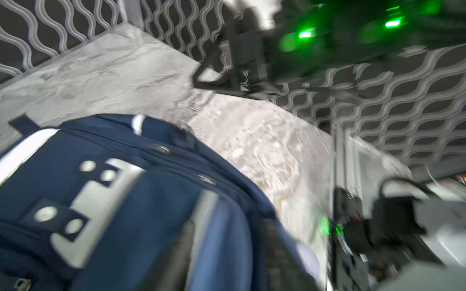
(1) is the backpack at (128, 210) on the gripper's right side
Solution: No.
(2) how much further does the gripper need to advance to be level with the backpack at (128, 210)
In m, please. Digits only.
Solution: 0.08
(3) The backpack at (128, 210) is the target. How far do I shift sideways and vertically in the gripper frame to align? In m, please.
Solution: left: 0.12, then down: 0.07
